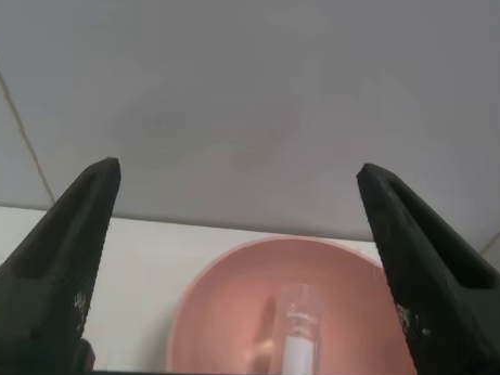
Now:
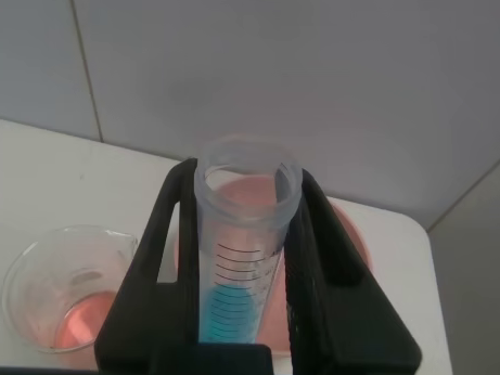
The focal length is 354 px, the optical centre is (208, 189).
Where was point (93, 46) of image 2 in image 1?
[20, 89]
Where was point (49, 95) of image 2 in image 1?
out of view
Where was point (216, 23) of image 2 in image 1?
[180, 36]
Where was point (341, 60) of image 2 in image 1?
[355, 64]
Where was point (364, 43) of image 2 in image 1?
[386, 38]
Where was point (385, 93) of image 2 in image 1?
[416, 101]
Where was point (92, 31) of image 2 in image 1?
[15, 71]
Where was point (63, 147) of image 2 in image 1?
[4, 223]
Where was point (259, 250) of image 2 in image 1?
moved
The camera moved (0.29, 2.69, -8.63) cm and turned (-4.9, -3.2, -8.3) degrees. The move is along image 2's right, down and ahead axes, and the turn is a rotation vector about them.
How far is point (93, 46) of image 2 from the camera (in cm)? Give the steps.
Same point in image 1: (20, 89)
Lens distortion: small
Corrected for the turn = (20, 89) rotated by (4.9, 3.2, 8.3) degrees = (58, 34)
Parallax in x = 58 - 93 = -35 px
Pixels from centre = 58 - 208 = -150 px
Depth = (focal length * move right - pixels from centre * move ahead) / parallax = (354 * 0.29 - (-150) * (-8.63)) / (-35) = (102.66 - 1294.5) / (-35) = -1191.84 / (-35) = 34.1 cm
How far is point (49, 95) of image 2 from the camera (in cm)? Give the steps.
Same point in image 1: out of view, so can't triangulate
Depth ~ 39.4 cm
